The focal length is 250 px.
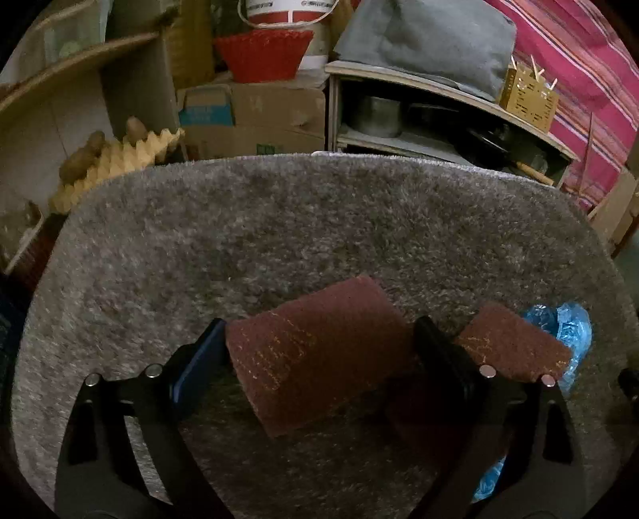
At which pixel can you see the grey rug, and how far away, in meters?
(280, 223), 0.161 meters

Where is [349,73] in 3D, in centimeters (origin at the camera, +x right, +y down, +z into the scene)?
(6.6, -40.4, 44.0)

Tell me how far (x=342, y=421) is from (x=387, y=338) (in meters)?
0.045

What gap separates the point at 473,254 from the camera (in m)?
0.157

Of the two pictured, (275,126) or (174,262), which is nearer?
(174,262)

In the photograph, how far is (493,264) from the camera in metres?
0.153

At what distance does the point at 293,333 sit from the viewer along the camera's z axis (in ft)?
0.353

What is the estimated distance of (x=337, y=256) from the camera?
0.149m

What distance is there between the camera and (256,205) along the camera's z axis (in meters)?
0.170

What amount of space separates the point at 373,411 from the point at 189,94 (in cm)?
63.2

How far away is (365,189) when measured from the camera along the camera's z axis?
0.608 ft

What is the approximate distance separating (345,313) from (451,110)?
2.413 ft

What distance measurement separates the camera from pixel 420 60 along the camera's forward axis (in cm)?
46.0

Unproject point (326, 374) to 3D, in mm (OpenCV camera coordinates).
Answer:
(3, 51, 97)

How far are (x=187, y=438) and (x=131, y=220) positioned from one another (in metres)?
0.168

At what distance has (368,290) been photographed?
0.125 metres

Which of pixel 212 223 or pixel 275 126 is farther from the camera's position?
pixel 275 126

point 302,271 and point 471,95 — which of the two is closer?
point 302,271
